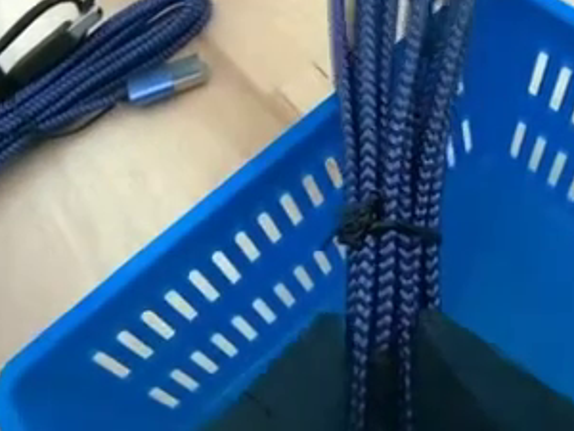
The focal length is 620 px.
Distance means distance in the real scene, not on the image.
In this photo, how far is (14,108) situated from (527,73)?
0.580 feet

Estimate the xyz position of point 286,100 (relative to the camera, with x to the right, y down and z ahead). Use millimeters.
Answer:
(0, -40, 221)

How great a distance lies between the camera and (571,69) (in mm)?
144

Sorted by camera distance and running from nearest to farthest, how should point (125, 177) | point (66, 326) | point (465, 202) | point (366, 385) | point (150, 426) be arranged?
point (366, 385) < point (66, 326) < point (150, 426) < point (465, 202) < point (125, 177)

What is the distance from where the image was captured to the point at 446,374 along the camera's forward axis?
3.18 inches

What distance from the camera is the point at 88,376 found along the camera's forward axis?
13.8cm

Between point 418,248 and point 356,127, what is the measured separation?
2.4 cm

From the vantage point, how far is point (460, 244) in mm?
177

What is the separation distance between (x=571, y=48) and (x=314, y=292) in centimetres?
9.0

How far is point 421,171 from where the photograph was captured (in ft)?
0.350

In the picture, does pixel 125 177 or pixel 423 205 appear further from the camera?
pixel 125 177

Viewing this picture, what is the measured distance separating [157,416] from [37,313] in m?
0.070

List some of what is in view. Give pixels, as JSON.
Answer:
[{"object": "bundled blue USB cable", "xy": [389, 171]}]

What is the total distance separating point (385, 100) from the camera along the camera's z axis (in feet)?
0.358

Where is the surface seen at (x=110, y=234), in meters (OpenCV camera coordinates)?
(-0.059, 0.007, 0.213)

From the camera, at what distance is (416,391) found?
9.5 centimetres

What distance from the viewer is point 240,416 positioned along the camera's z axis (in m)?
0.068

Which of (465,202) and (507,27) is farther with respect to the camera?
(465,202)
